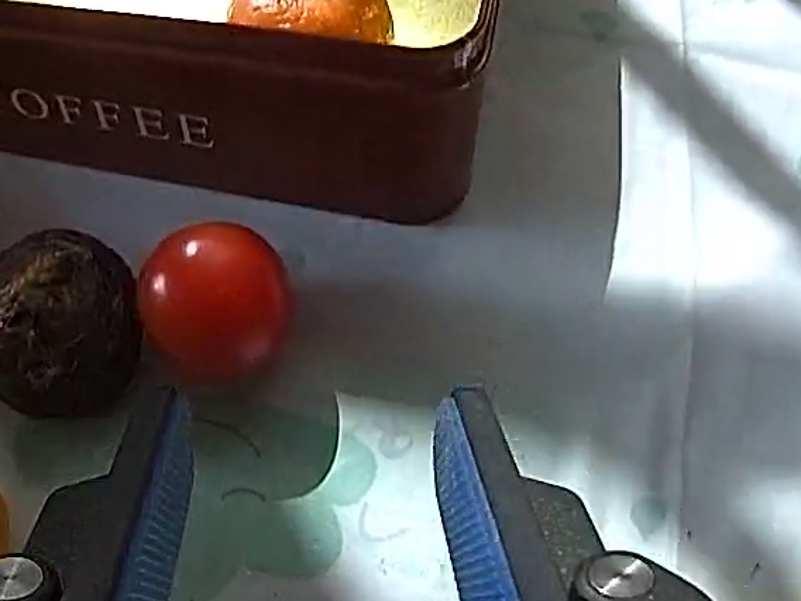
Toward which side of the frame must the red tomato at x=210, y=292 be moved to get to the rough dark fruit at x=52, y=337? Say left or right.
left
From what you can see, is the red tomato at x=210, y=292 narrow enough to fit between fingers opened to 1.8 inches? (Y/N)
Y.
